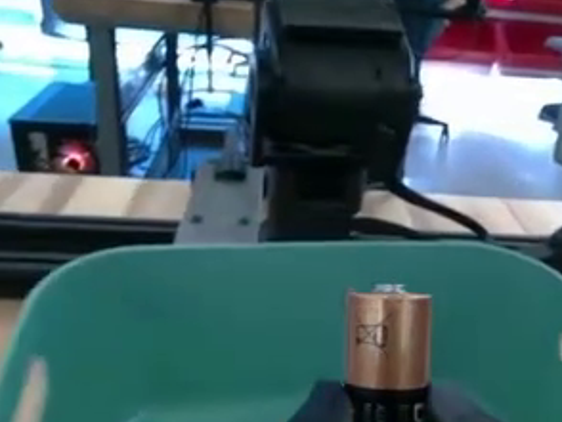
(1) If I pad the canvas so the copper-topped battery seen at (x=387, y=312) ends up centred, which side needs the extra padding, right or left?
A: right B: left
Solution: A
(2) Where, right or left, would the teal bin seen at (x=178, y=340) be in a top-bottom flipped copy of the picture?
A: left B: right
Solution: A
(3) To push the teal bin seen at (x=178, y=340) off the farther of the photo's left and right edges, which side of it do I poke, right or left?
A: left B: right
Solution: A
